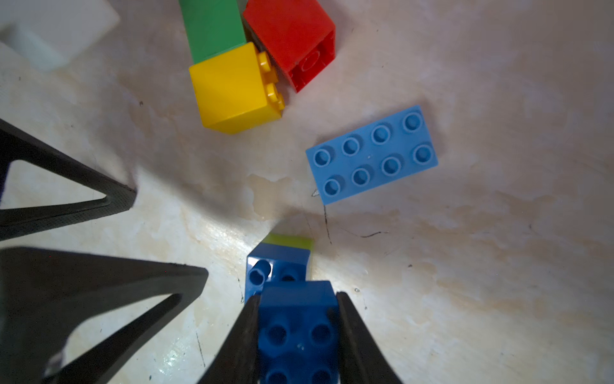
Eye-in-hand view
Let me know the depth of the point at [359, 162]. Tell me briefly.
Answer: 120 mm or so.
Find the distance between the point at [466, 150] and the point at [410, 323]. Tell me briefly.
Answer: That's roughly 106 mm.
Which of these two is further from the camera: the point at [113, 359], the point at [354, 299]? Tell me briefly.
Answer: The point at [354, 299] is more distant.
Compute the norm of the vector from the point at [113, 359] to the point at [498, 360]. Tell me briefly.
Answer: It's about 203 mm.
Depth estimate for the point at [381, 72], please. Tell me briefly.
Answer: I'd estimate 132 mm.
I'm checking: the point at [466, 150] further than 62 mm from the camera?
Answer: Yes
Determine whether the point at [498, 360] is located at a distance greater than 300 mm from the camera.
Answer: No
So how far is the point at [354, 299] from the point at [381, 72]? Tell me briefly.
Answer: Around 137 mm, point to point.
